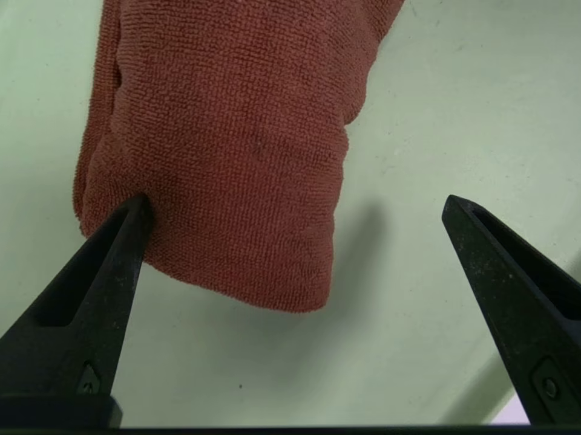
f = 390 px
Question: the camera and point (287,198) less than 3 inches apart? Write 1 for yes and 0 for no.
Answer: 0

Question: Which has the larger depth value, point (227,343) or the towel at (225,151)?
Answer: Point (227,343) is the farther one.

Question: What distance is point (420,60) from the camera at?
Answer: Estimated at 156 millimeters.

